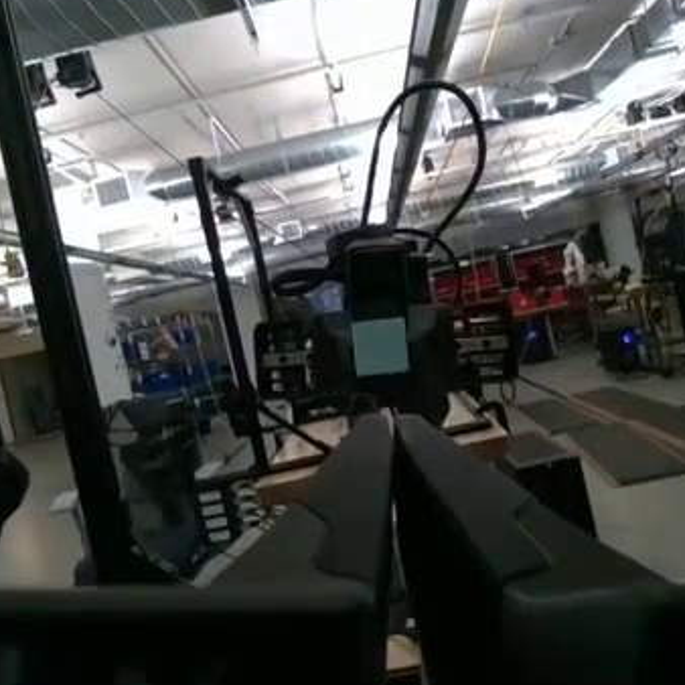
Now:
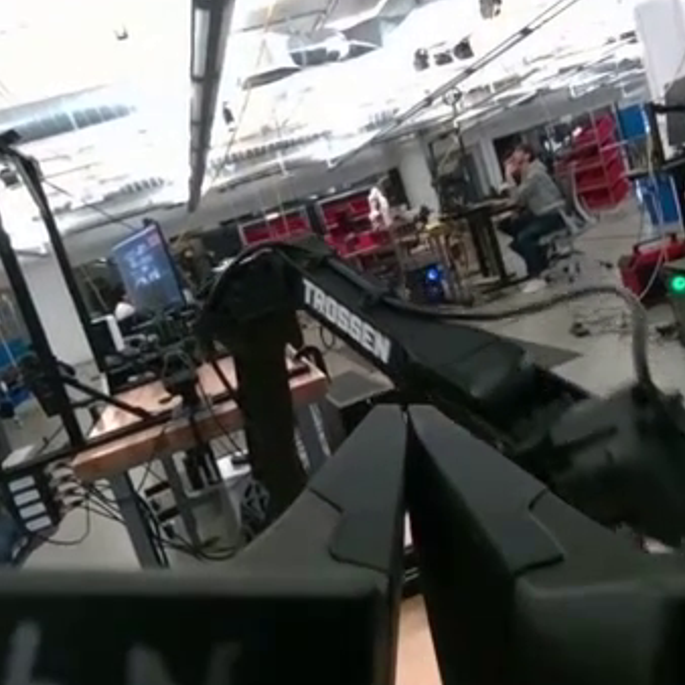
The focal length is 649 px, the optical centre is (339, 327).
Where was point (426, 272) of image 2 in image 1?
[621, 335]
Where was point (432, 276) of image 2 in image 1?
[628, 340]
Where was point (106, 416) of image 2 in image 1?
[289, 444]
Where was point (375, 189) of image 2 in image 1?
[572, 244]
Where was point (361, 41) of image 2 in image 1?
[571, 94]
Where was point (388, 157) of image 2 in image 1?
[589, 211]
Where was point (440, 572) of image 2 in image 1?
on the gripper
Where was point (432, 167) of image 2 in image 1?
[638, 224]
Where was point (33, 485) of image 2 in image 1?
[219, 499]
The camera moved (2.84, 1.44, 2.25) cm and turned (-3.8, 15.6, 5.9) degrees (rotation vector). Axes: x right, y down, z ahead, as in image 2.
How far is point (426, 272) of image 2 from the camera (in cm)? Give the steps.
Match in image 1: (621, 335)
Lens distortion: small
With the camera's turn undone = (621, 335) rotated by (3.8, -15.6, -5.9) degrees = (427, 274)
Shift in y = 274 - 272 = 2 px, too small to triangulate
Depth: about 572.1 cm
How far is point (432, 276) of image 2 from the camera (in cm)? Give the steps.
Match in image 1: (628, 340)
Lens distortion: small
With the camera's turn undone = (628, 340) rotated by (3.8, -15.6, -5.9) degrees = (433, 279)
Shift in y = 279 - 276 = 3 px, too small to triangulate
Depth: about 572.8 cm
